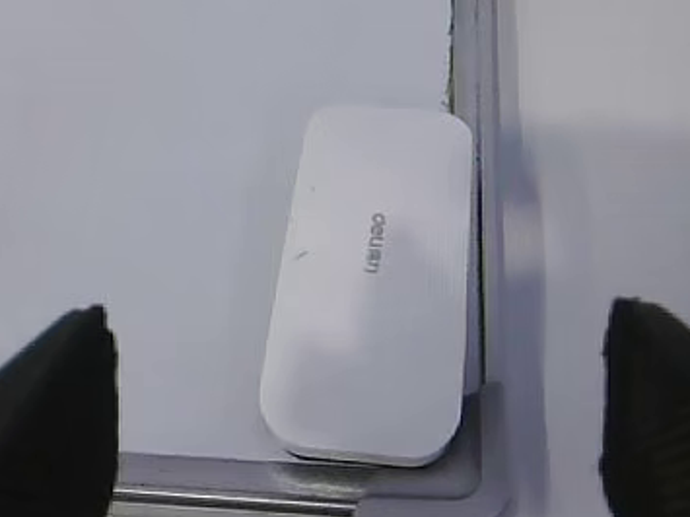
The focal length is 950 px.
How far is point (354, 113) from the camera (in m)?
0.358
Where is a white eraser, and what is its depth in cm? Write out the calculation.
Position in the image: (372, 288)
Endpoints: (279, 278), (467, 291)
Span in pixels = √((467 − 279)² + (291 − 278)²) = 188 px
Physical span ≈ 6.1 cm
Depth = focal length × physical span ÷ span in pixels = 950 × 6.1 ÷ 188 = 30.8 cm
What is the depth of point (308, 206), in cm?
32.4
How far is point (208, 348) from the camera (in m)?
0.329
